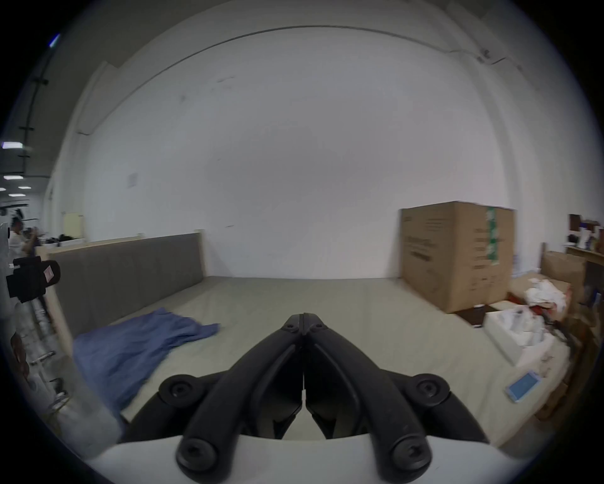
Pick the nearer of pixel (x=434, y=235) and pixel (x=317, y=178).
A) pixel (x=434, y=235)
B) pixel (x=317, y=178)
Answer: A) pixel (x=434, y=235)
Now determine: pixel (x=441, y=230) or pixel (x=413, y=295), which is farther from the camera?
A) pixel (x=413, y=295)
B) pixel (x=441, y=230)
Answer: A) pixel (x=413, y=295)
Estimate the distance from the camera to pixel (x=245, y=312).
A) 266mm
B) 731mm
C) 372mm
D) 522mm
Answer: B) 731mm
Range to pixel (x=224, y=285)?
A) 1072mm
B) 494mm
Answer: A) 1072mm
Pixel (x=310, y=216) is less than 500mm from camera, true?
A) No
B) Yes
Answer: A) No
